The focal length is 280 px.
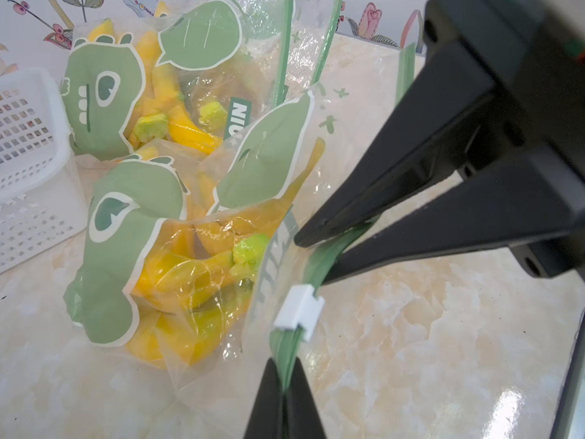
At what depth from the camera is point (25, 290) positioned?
11.89 inches

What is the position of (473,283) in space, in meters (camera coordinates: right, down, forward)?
(0.174, 0.057, 0.275)

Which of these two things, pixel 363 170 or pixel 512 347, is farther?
pixel 512 347

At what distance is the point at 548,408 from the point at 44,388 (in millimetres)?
416

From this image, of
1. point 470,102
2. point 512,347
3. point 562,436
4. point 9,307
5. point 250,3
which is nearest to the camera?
point 470,102

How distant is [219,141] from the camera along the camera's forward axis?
34.3cm

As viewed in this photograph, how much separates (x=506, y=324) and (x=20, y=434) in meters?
0.422

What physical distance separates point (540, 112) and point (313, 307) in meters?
0.077

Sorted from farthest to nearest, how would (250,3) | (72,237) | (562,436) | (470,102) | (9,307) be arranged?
(250,3) → (72,237) → (9,307) → (562,436) → (470,102)

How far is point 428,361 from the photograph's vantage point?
0.786 ft

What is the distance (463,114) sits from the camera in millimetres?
74

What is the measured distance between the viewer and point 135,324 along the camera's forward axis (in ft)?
0.622

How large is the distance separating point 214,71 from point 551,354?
42.9 centimetres

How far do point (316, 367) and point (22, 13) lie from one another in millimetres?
604

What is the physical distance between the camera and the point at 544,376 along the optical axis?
0.751 feet

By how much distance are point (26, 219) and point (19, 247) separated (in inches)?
1.89

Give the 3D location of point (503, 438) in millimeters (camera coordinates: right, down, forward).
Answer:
(153, 149, 209)

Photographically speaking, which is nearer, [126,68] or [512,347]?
[512,347]

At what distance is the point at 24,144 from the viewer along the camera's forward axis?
41.0 cm

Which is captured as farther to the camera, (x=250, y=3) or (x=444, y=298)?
(x=250, y=3)

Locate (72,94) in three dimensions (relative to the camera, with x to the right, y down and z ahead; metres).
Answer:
(-0.272, -0.145, 0.336)

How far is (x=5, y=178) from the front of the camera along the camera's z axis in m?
0.403

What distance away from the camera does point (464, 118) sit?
7.5 centimetres
